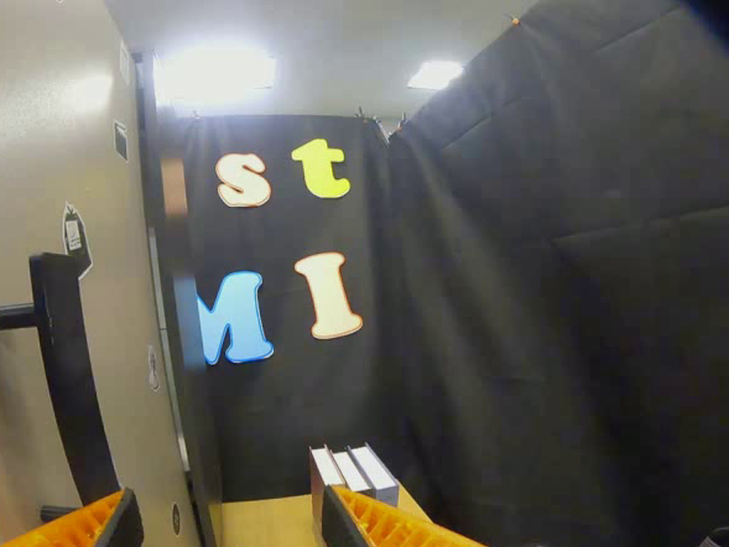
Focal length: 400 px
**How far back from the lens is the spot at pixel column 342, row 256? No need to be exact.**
approximately 119 cm

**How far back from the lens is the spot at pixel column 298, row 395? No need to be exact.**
approximately 102 cm

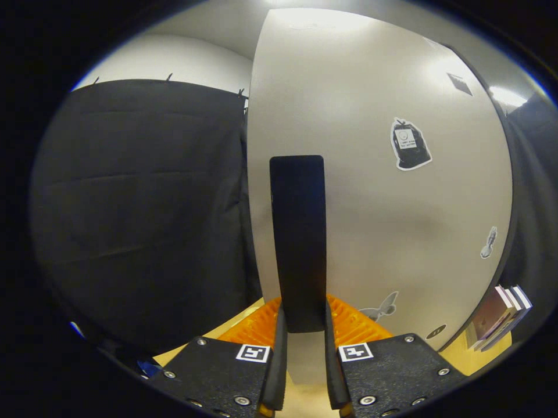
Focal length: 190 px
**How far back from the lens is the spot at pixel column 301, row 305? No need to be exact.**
approximately 13 cm

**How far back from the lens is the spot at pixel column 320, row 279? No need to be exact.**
approximately 12 cm

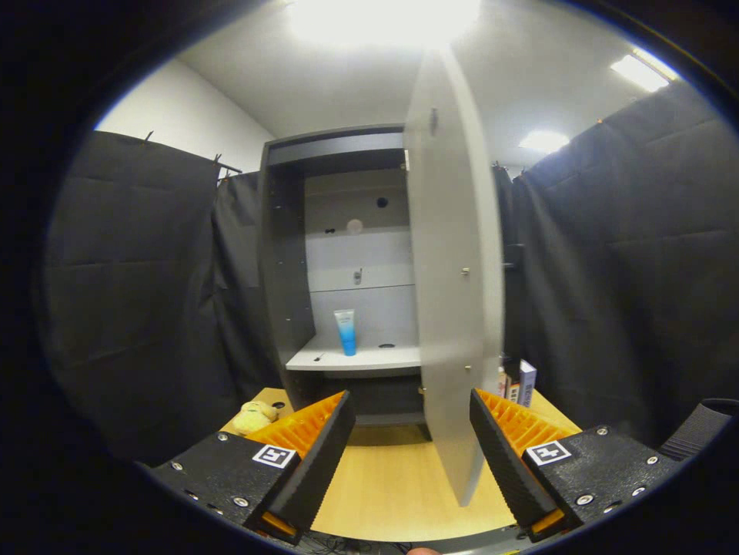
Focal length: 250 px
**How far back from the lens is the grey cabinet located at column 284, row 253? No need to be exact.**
approximately 65 cm

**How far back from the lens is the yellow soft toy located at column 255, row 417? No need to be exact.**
approximately 60 cm

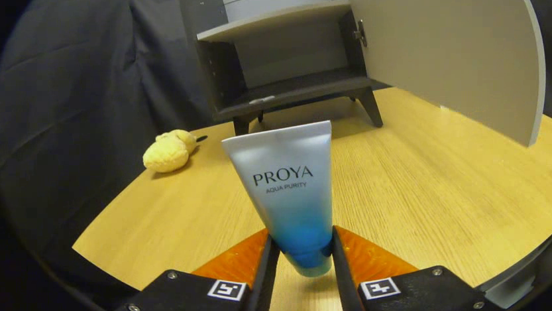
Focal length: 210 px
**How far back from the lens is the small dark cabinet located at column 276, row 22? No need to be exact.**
approximately 40 cm

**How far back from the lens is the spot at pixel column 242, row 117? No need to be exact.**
approximately 49 cm

